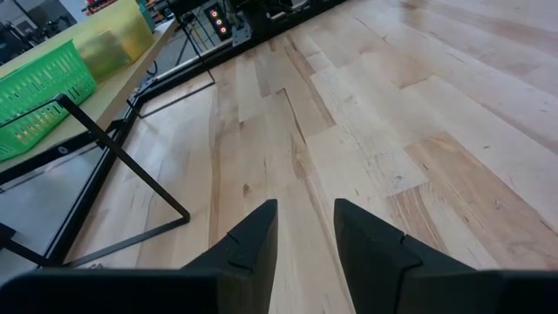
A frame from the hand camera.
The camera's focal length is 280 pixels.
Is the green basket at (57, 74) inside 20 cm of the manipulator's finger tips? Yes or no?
no
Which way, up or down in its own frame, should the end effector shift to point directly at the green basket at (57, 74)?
up
